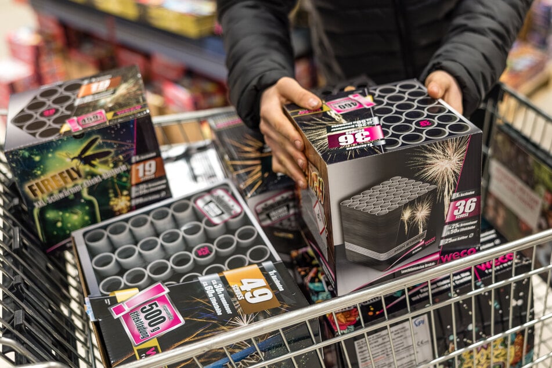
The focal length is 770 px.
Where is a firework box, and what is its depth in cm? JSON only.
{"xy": [205, 317], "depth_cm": 78.0}
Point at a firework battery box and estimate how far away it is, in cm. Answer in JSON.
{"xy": [171, 242], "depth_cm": 88.5}
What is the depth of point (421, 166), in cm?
77.4
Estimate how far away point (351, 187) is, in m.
0.76
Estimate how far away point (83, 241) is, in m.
0.89
